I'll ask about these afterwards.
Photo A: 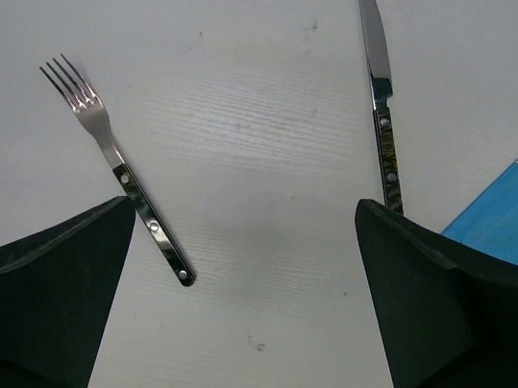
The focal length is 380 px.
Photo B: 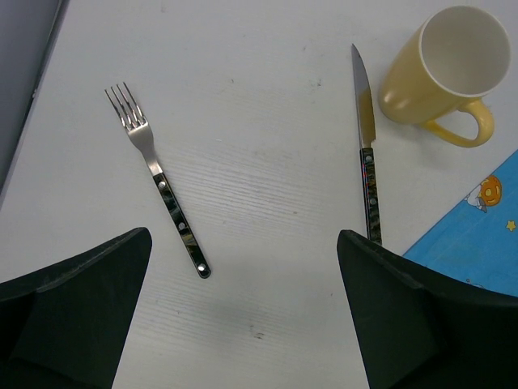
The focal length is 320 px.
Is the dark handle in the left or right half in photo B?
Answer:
left
